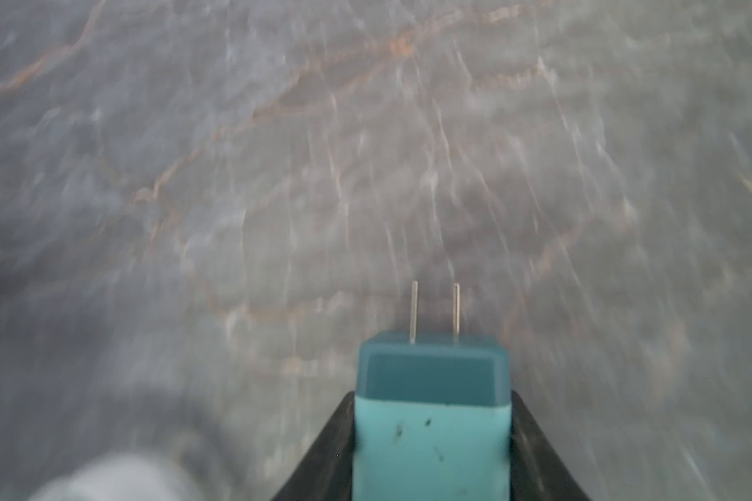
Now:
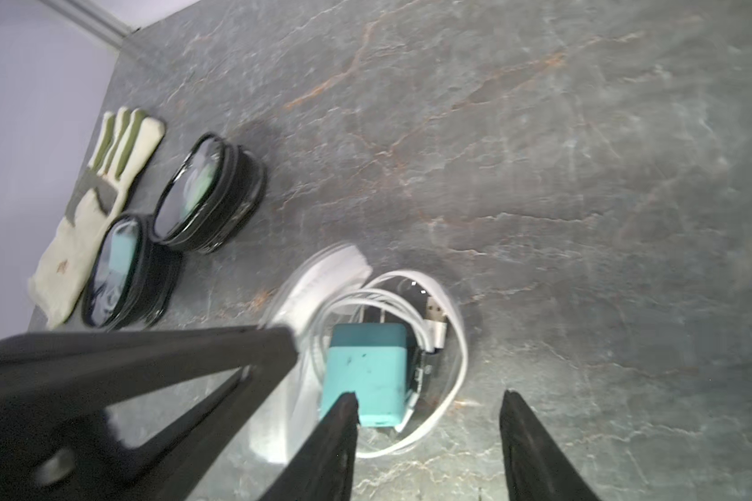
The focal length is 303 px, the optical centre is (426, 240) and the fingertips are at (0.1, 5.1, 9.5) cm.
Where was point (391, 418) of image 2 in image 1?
out of view
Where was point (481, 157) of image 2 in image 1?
[302, 201]
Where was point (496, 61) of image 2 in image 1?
[317, 40]
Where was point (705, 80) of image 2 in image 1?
[600, 86]
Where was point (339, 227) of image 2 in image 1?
[71, 331]
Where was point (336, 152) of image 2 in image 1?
[62, 192]
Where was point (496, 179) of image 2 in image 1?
[326, 239]
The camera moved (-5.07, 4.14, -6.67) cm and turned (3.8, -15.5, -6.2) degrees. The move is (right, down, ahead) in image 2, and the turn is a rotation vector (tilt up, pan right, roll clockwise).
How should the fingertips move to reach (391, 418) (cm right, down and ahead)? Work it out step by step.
Match in image 1: out of view, so can't triangulate
Depth ≈ 13.8 cm
Right of the camera ≈ -1.6 cm
Down from the camera ≈ 7.6 cm
From the fingertips = (right, down, depth) - fingertips = (-1.6, 7.6, 13.8) - (0.1, 5.1, 9.5) = (-1.7, 2.5, 4.3) cm
Is that point where the fingertips would close? no
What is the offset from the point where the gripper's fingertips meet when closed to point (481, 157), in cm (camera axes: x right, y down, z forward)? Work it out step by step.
Match in image 1: (302, 201)
Lens distortion: small
With the camera's turn undone = (302, 201) rotated by (-3.8, 15.5, 6.2) degrees = (394, 215)
Disparity in x = 394 - 481 = -87 px
Pixels from centre = 394 - 426 = -32 px
Depth = (focal length × move right - pixels from centre × move ahead) / disparity = (303 × (-5.07) - (-32) × (-6.67)) / (-87) = (-1536.21 - 213.44) / (-87) = -1749.65 / (-87) = 20.1 cm
Right of the camera ≈ 3.7 cm
Down from the camera ≈ -5.1 cm
From the fingertips = (right, down, depth) - fingertips = (3.7, -5.1, 20.1) - (0.1, 5.1, 9.5) = (3.6, -10.2, 10.6) cm
Is that point where the fingertips would close? no
